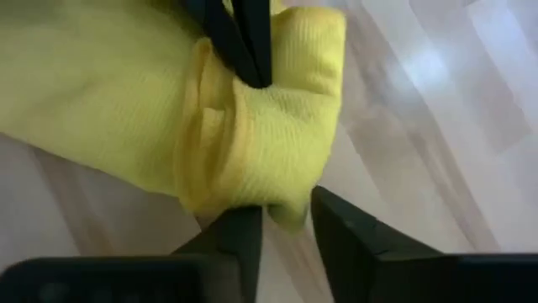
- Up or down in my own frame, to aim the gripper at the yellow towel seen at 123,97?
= up
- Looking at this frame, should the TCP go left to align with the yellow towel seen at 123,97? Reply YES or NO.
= YES
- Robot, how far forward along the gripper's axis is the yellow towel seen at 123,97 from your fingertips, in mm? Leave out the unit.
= 12
